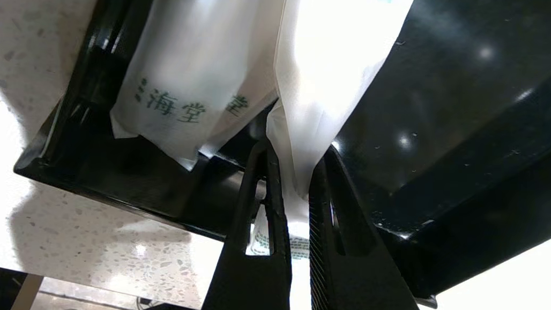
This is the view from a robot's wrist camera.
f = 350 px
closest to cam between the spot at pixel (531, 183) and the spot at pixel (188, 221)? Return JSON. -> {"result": "spot at pixel (188, 221)"}
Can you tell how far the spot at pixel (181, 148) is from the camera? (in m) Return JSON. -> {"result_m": 0.141}
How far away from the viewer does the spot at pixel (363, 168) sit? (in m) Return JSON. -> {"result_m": 0.185}
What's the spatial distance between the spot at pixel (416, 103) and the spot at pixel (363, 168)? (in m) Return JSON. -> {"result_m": 0.043}
